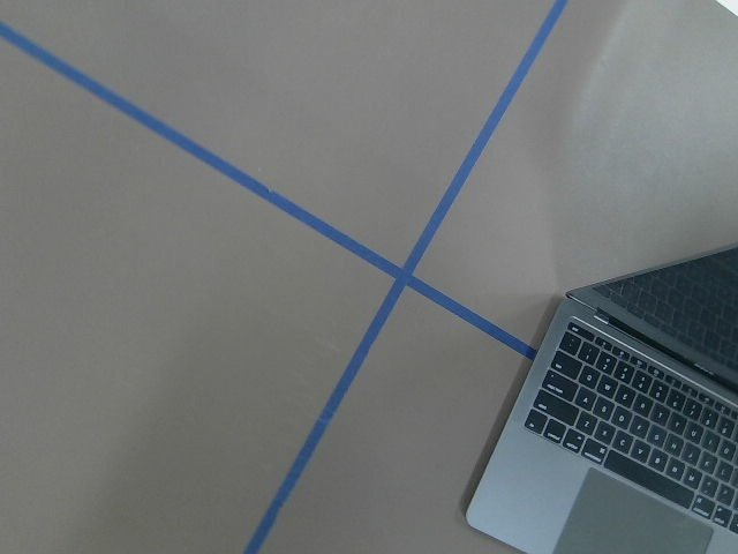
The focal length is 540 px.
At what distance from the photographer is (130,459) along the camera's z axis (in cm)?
42.2

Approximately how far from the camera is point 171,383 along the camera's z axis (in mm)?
430

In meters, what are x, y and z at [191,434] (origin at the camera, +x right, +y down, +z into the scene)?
(-0.142, 0.125, 0.430)

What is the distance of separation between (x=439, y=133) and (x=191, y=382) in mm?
299

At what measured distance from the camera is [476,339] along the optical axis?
0.468 meters

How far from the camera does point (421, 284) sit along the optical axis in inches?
18.27

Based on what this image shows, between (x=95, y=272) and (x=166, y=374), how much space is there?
99mm

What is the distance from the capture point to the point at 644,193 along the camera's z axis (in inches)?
19.67

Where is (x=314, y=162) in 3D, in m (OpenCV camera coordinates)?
(-0.047, -0.100, 0.458)

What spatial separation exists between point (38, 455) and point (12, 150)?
24.1 cm

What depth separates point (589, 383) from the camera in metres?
0.472

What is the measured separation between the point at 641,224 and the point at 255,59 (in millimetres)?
378

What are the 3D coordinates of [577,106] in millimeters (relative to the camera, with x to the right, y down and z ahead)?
(193, -160, 496)

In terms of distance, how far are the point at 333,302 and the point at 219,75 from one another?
215 mm

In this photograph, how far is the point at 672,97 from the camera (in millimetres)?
511

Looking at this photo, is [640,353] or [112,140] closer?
[112,140]

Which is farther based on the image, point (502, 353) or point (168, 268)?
point (502, 353)

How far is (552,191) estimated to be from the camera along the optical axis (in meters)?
0.487

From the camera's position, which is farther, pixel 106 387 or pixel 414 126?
pixel 414 126

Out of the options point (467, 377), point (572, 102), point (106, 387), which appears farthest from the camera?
point (572, 102)

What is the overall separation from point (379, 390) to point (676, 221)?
32.1 centimetres

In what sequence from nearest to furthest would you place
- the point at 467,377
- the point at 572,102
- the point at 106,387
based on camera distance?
the point at 106,387, the point at 467,377, the point at 572,102

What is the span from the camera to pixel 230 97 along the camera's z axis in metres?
0.452
